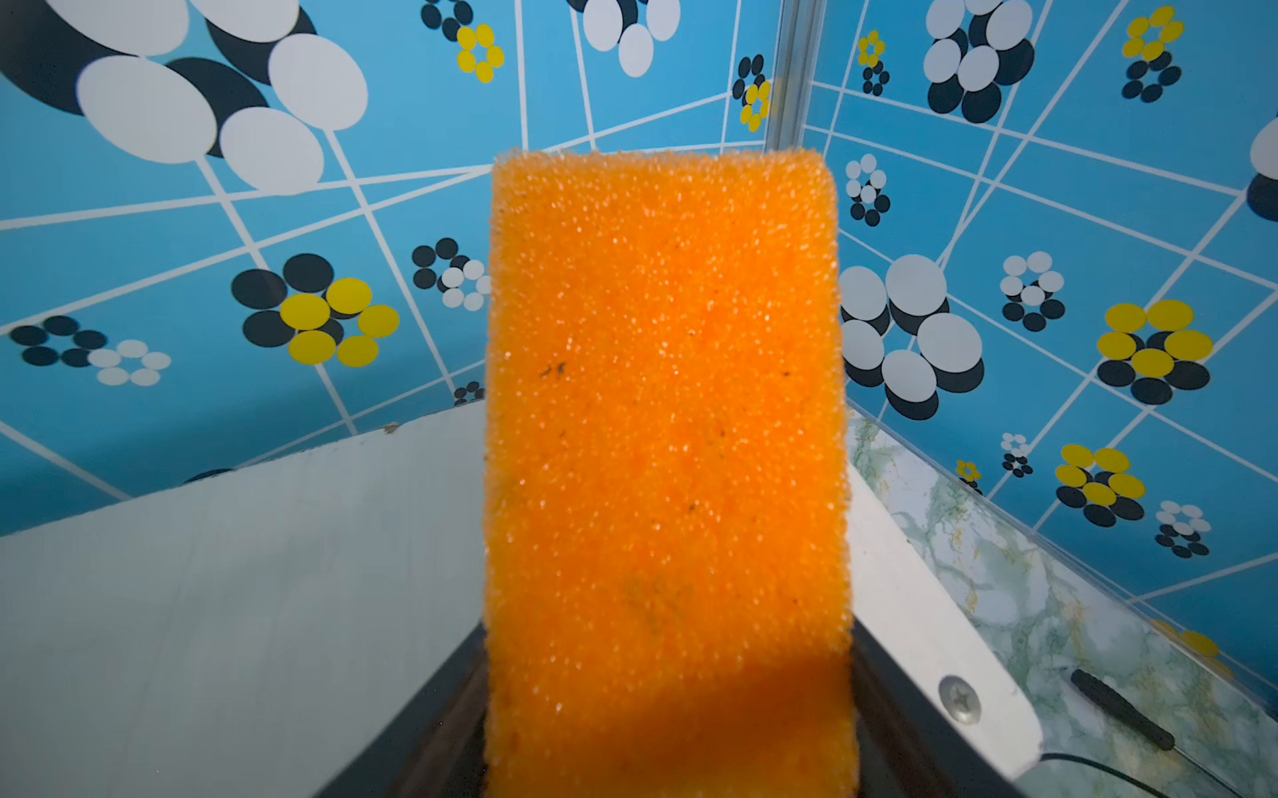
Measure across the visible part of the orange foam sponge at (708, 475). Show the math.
Real size ≈ 6.6 cm
Opposite edges: (486, 477), (844, 475)
Size in the image = √((844 − 486)² + (477 − 475)²) = 358 px
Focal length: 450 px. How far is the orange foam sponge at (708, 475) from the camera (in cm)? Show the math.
Distance from the camera = focal length × real size ÷ size in the image = 450 × 6.6 ÷ 358 = 8.3 cm
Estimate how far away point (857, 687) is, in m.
0.075
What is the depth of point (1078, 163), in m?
0.413
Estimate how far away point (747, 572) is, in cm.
8.0
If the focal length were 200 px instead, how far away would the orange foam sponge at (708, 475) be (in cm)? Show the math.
Distance from the camera = focal length × real size ÷ size in the image = 200 × 6.6 ÷ 358 = 3.7 cm
